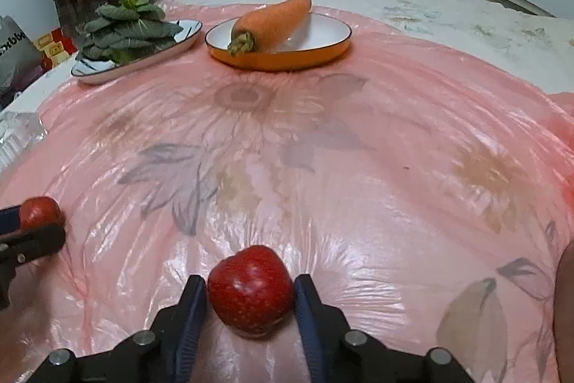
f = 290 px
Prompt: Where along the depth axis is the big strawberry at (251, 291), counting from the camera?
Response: 10.0 cm

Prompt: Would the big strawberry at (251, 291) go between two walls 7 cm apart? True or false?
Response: True

